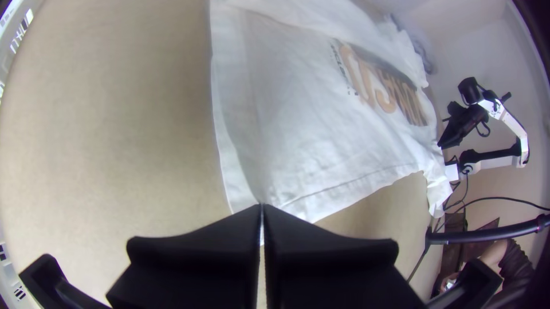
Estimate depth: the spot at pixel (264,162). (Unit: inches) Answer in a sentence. The spot at pixel (264,162) sits 5.8 in from the camera.
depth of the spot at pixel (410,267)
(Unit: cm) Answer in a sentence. From the viewpoint of this photo, the spot at pixel (410,267) is 24.4 cm away.
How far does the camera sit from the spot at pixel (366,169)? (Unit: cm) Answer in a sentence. The spot at pixel (366,169) sits 20.4 cm from the camera.
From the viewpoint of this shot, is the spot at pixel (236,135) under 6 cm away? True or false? False
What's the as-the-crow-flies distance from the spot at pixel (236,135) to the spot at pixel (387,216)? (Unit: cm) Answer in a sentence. The distance of the spot at pixel (236,135) from the spot at pixel (387,216) is about 22.0 cm.
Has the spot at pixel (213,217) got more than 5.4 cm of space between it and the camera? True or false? True
